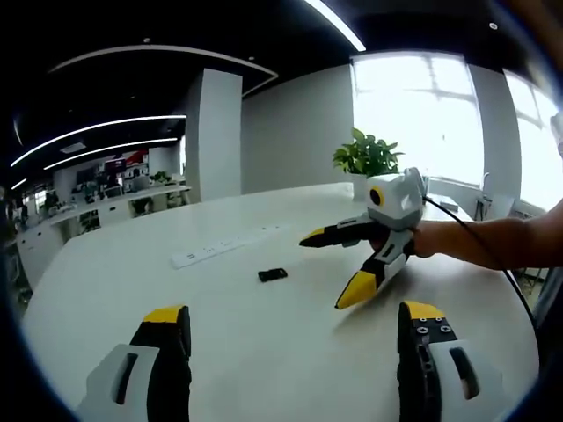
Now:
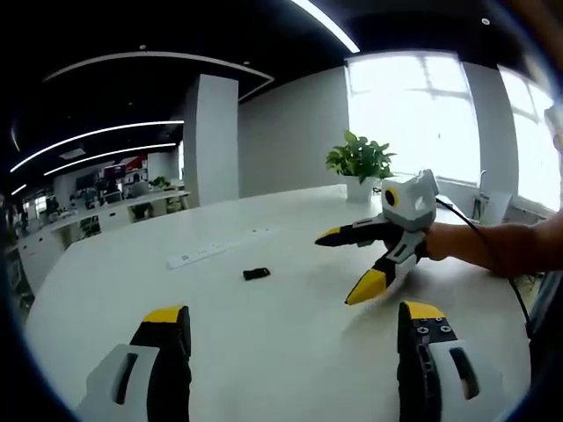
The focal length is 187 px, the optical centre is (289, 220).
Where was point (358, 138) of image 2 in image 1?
[366, 136]
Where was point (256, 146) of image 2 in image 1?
[259, 142]
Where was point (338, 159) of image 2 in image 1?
[345, 157]
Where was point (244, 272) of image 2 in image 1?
[260, 273]
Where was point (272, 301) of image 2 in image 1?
[291, 306]
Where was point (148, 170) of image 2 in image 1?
[149, 164]
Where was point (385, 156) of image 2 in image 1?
[393, 156]
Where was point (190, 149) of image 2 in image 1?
[192, 143]
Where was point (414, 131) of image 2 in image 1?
[419, 131]
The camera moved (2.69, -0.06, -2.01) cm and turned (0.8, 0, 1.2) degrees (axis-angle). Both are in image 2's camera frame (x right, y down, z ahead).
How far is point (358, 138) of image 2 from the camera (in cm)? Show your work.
Same point in image 1: (366, 136)
Lens distortion: too large to triangulate
Estimated depth ≈ 89.6 cm
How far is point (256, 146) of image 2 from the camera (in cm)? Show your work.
Same point in image 1: (259, 142)
Lens distortion: too large to triangulate
Estimated depth ≈ 323.3 cm
